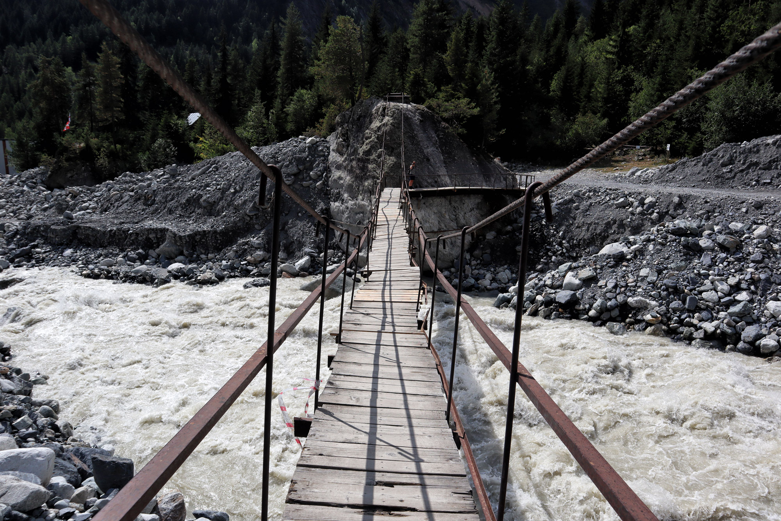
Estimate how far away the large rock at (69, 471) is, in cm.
392.4
